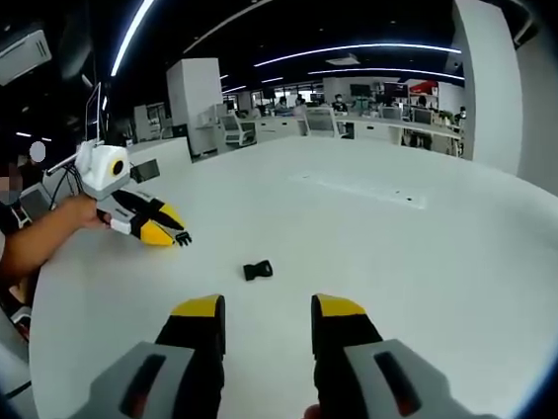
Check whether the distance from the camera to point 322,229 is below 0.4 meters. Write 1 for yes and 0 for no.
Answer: 1
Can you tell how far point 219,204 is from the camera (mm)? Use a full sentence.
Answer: Point 219,204 sits 379 millimeters from the camera.
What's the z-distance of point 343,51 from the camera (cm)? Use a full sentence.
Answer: Seen from the camera, point 343,51 lies at a depth of 382.9 centimeters.
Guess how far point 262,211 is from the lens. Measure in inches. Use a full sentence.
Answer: The estimated depth of point 262,211 from the camera is 13.2 inches.
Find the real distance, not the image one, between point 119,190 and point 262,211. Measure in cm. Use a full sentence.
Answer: The distance from point 119,190 to point 262,211 is 24.0 centimeters.
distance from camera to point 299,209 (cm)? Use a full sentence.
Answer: Point 299,209 has a depth from the camera of 33.0 centimeters.
